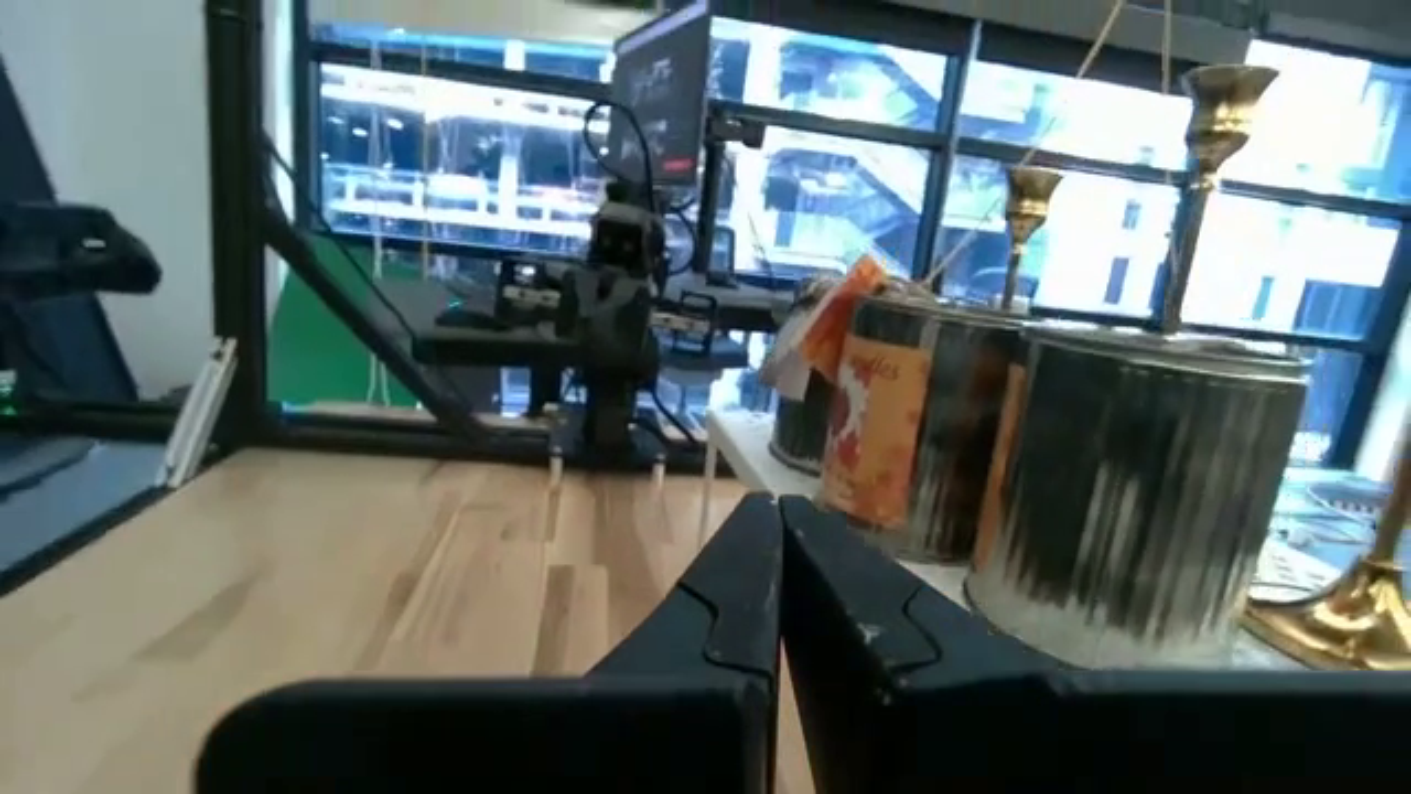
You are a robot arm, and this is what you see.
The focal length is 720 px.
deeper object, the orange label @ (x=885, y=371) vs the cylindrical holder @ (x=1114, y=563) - The orange label.
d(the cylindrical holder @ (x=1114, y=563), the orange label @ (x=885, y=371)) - 10.1 centimetres.
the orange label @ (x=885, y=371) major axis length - 6.7 centimetres.
